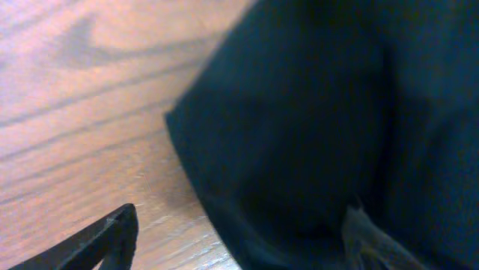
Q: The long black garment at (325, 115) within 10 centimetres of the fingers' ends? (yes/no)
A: yes
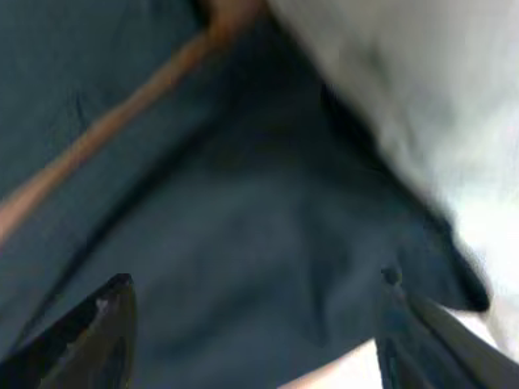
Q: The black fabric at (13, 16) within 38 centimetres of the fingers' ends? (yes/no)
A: yes
